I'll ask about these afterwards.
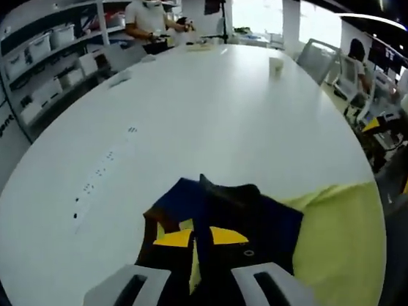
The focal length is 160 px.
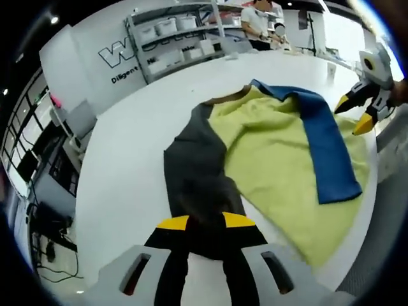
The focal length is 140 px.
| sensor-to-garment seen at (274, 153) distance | 184 mm |
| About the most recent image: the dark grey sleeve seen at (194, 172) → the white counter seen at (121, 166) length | 182 mm |
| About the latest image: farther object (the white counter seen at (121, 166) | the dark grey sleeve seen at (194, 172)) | the white counter |
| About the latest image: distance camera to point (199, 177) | 176 mm |
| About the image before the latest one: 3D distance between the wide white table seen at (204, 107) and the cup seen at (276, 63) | 436 mm |
